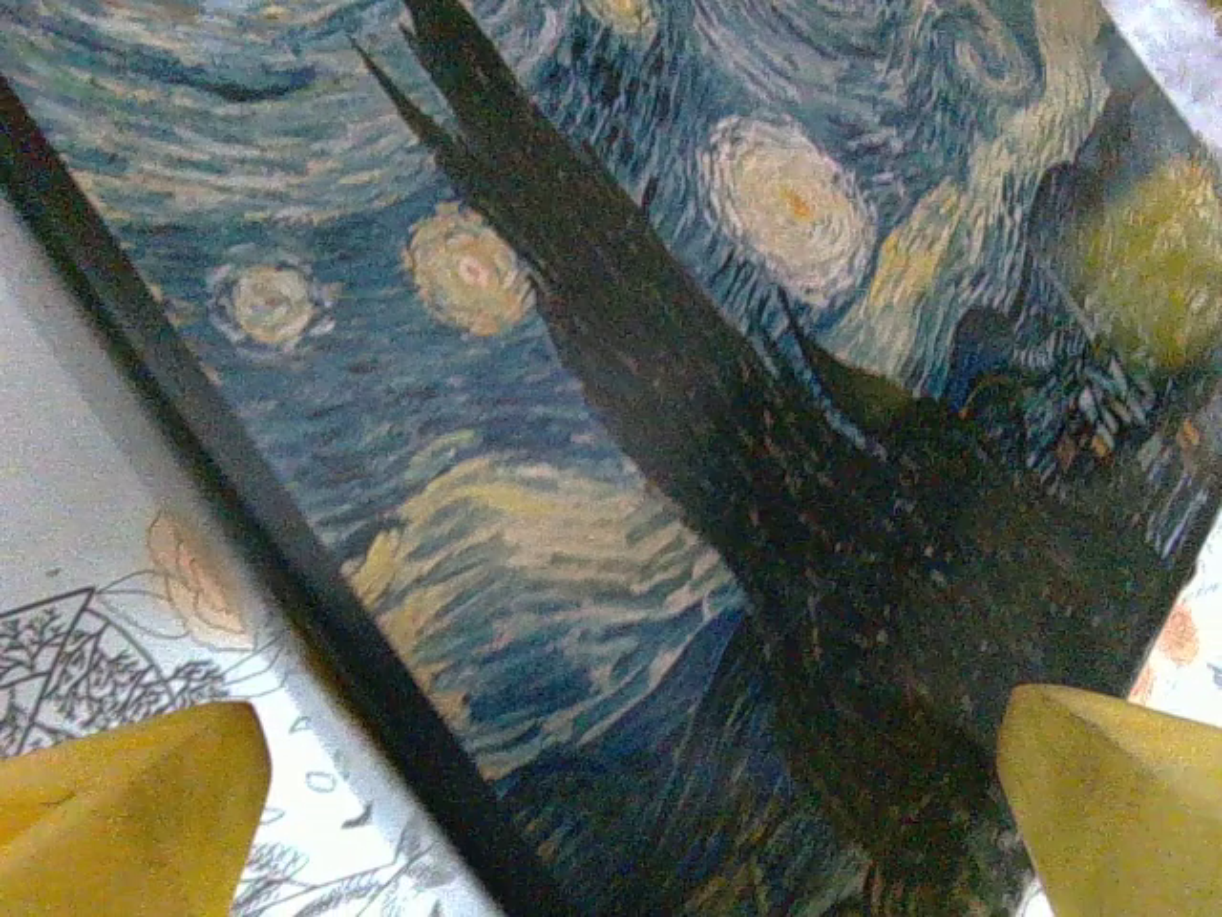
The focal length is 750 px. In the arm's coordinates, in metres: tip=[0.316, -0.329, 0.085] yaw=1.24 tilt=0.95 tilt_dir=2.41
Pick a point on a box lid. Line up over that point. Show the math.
Box lid: at (571, 383)
Where the gripper would land: (631, 731)
Error right in the image: about -0.018 m
Error up in the image: about 0.036 m
Image right, in the arm's axes = (cos(yaw), sin(yaw)) = (cos(1.24), sin(1.24)) = (0.325, 0.946)
Image up, in the arm's axes = (-sin(yaw), cos(yaw)) = (-0.946, 0.325)
Move = error right * image right + error up * image up = -0.018 * (0.325, 0.946) + 0.036 * (-0.946, 0.325) = (-0.040, -0.005) m
Goal = tip + move = (0.316, -0.329) + (-0.040, -0.005) = (0.276, -0.334) m
Length of the move = sqrt((-0.040)^2 + (-0.005)^2) = 0.040 m
Lined up already (within 0.02 m)? 0.040 >= 0.02, so no
